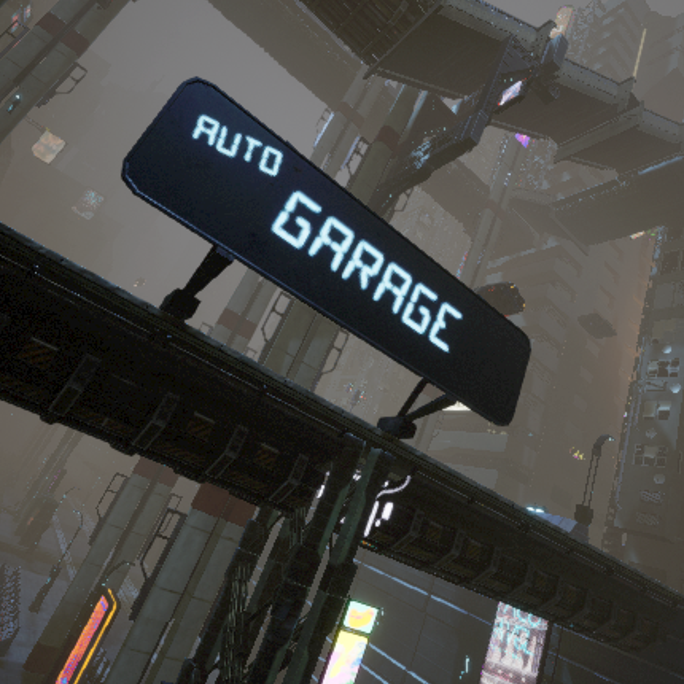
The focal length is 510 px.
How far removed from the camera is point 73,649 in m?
22.4

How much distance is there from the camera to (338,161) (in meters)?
36.0

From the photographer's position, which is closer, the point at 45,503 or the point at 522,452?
the point at 522,452

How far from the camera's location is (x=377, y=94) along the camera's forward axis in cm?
3839

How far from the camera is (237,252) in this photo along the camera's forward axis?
723 cm

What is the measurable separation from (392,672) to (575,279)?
37.7 m

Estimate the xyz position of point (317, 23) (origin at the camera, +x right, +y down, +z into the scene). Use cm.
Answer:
(-176, -2438, 3796)

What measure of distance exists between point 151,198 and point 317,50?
37930 millimetres

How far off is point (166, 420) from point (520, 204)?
42.3m

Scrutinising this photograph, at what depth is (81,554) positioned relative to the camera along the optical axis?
171 feet

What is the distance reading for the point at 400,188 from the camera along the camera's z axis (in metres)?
22.0

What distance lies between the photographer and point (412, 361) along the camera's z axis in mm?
8602

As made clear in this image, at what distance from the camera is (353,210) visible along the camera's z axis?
827 centimetres

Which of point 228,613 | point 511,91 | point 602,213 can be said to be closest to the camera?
point 228,613

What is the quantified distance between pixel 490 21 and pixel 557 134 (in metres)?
11.1

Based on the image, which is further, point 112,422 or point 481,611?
point 481,611

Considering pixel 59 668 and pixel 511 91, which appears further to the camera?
pixel 59 668

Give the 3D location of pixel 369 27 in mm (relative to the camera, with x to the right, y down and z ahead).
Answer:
(1175, -12720, 19895)

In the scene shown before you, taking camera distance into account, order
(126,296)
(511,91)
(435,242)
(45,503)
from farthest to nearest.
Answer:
(435,242) → (45,503) → (511,91) → (126,296)

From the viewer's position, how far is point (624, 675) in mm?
16335

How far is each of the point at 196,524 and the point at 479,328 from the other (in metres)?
13.6

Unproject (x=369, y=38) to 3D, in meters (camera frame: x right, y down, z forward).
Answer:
(1.20, -12.54, 20.36)

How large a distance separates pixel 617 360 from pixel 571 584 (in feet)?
138
